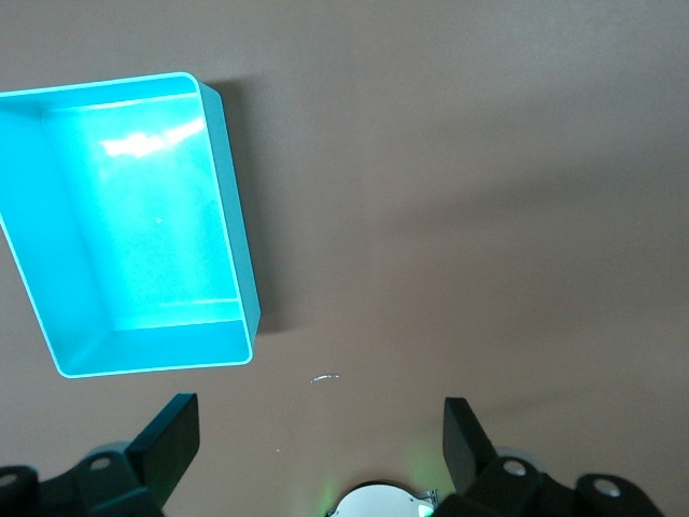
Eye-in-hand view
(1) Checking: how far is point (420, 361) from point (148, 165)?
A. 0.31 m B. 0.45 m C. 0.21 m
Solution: B
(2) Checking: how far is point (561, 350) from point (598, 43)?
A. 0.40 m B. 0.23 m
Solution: A
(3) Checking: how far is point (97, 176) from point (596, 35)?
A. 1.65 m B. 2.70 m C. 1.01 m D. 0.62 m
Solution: D
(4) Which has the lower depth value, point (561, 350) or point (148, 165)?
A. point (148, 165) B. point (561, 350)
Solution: A
